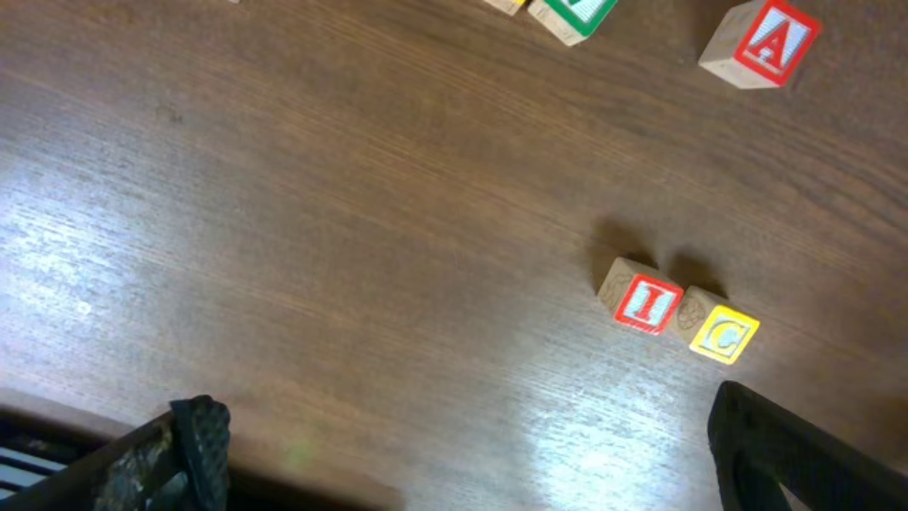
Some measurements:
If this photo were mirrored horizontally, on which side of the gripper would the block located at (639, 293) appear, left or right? left
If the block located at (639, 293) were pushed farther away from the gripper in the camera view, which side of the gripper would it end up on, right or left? right
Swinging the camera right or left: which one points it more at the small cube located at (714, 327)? right
